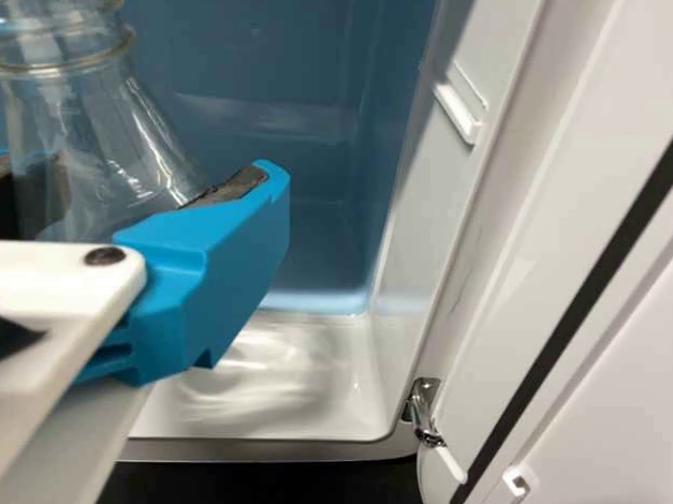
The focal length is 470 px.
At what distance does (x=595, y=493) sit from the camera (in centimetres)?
13.9

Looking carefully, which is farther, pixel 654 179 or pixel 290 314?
pixel 290 314

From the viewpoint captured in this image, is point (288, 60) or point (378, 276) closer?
point (378, 276)

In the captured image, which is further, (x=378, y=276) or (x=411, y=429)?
(x=378, y=276)

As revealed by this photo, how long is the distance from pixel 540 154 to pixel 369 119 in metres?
0.211

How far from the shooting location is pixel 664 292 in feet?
0.362

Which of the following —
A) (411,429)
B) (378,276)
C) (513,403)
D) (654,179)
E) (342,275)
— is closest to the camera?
(654,179)

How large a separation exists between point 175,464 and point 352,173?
238 millimetres

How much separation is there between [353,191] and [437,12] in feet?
0.668

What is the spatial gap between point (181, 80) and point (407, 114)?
0.181 m

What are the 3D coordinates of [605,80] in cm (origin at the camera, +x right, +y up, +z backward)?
(6.2, 4.0, -11.0)

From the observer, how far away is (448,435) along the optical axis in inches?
7.72

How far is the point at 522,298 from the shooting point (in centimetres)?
14.5

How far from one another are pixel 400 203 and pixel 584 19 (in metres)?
0.124

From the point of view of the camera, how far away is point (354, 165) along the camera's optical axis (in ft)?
1.213

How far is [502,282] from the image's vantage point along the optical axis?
152 mm

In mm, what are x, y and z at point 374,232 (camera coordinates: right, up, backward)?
(23, 12, -288)

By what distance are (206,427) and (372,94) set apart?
0.759ft

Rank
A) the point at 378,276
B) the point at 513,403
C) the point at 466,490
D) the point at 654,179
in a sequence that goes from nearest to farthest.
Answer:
1. the point at 654,179
2. the point at 513,403
3. the point at 466,490
4. the point at 378,276

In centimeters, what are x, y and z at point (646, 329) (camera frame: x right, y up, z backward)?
(7.5, -1.9, -11.6)

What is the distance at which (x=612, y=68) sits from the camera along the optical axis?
10.8 cm

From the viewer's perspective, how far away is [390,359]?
0.234 metres

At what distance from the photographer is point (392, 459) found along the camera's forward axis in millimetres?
256
